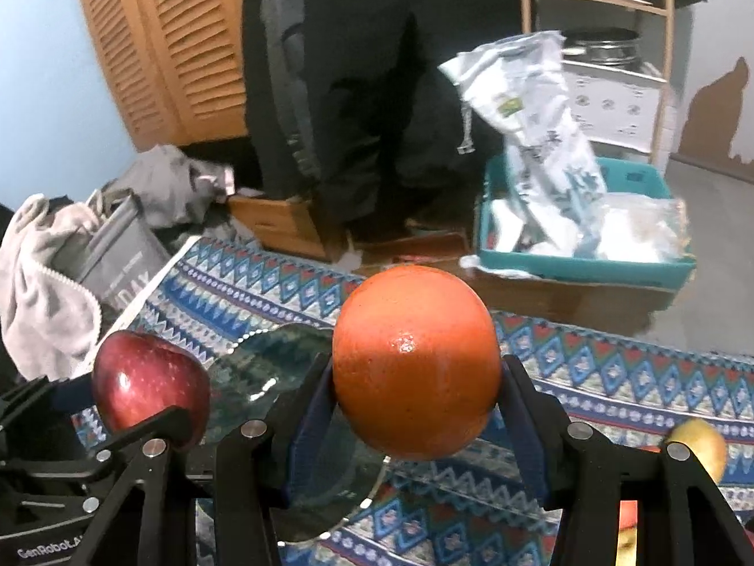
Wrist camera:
<question>For my lab report, what is the width of the round orange at [418, 367] (millimeters)?</question>
<answer>Roughly 50 millimeters.</answer>
<question>Would you say the red apple at [141, 374] or the yellow fruit at [694, 434] is farther from the camera?</question>
<answer>The yellow fruit.</answer>
<question>Can you estimate how far the round orange at [418, 367] is from the yellow fruit at [694, 434] (millimeters)?</question>
<answer>Roughly 313 millimeters.</answer>
